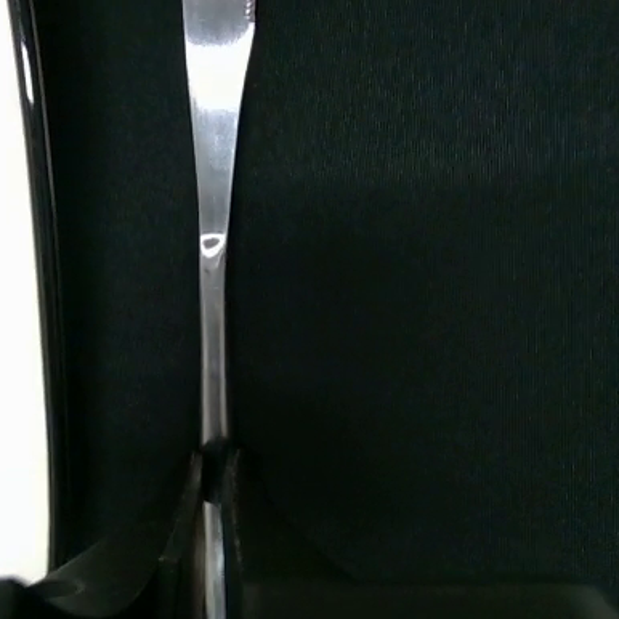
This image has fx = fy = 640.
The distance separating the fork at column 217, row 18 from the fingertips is 3.7 in.
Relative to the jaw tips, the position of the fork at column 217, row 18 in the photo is higher.
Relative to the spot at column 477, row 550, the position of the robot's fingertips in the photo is higher.
